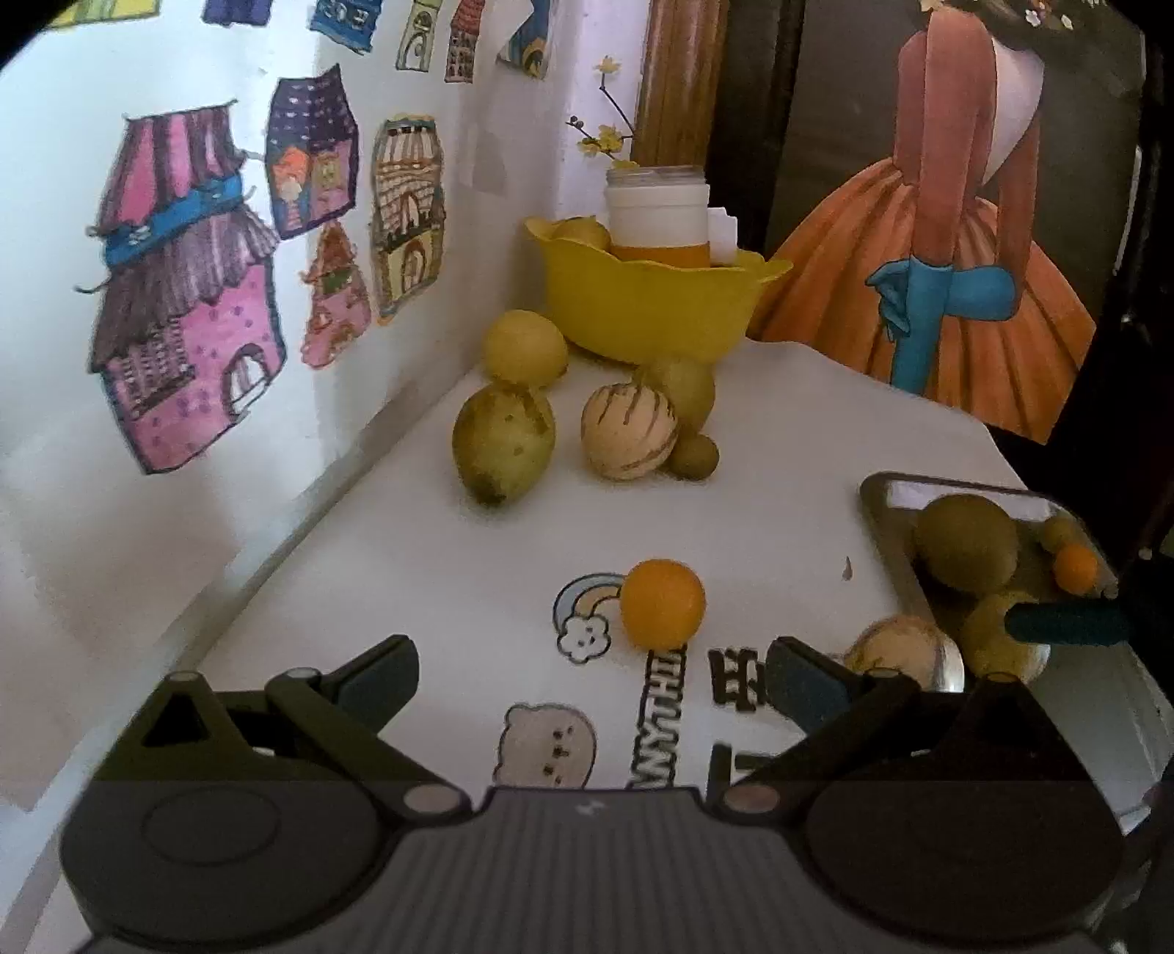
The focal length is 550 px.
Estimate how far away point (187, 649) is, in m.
0.16
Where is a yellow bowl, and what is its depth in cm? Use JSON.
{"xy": [633, 312], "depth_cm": 36.9}
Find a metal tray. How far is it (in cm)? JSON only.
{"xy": [890, 498], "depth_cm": 30.9}
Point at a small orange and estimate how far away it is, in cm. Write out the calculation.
Position in the image: (662, 594)
Edges: (662, 559), (662, 650)
Size in pixels = 650 - 559 = 91 px
Physical size: about 3.4 cm
Distance = focal length * physical size / size in pixels = 550 * 3.4 / 91 = 20.5 cm
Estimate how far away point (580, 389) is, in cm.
37.8
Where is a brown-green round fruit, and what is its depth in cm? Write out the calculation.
Position in the image: (503, 432)
Edges: (488, 505), (515, 385)
Size in pixels = sqrt((515 - 488)^2 + (505 - 385)^2) = 123 px
Physical size: about 6.0 cm
Distance = focal length * physical size / size in pixels = 550 * 6.0 / 123 = 26.8 cm
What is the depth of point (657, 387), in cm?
30.9
